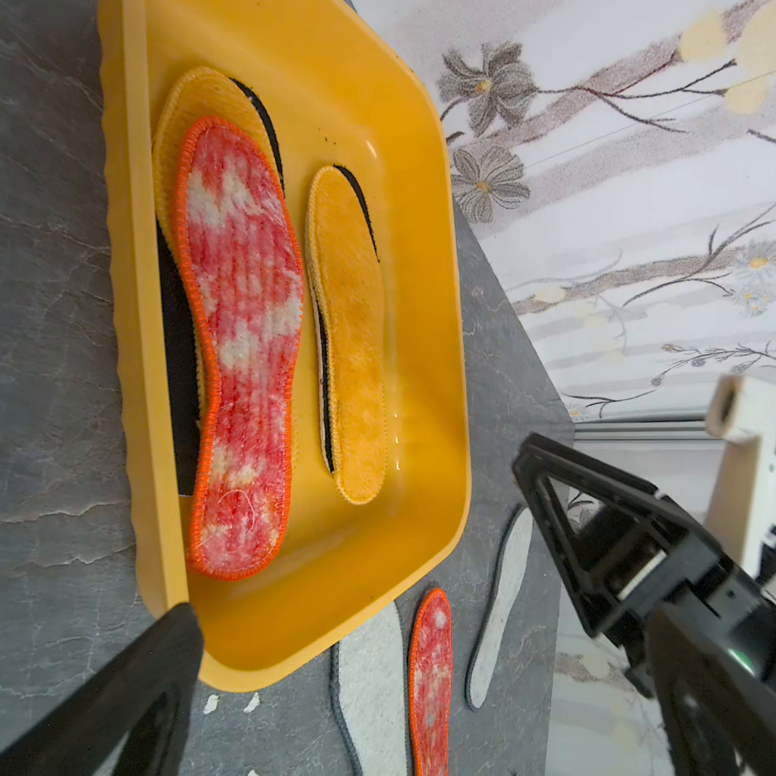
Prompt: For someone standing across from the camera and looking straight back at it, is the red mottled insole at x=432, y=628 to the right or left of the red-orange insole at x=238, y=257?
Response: left

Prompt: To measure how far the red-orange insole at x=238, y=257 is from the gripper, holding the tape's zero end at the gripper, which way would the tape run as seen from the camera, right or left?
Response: left

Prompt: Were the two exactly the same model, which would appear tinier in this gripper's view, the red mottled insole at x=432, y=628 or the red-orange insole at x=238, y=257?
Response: the red mottled insole

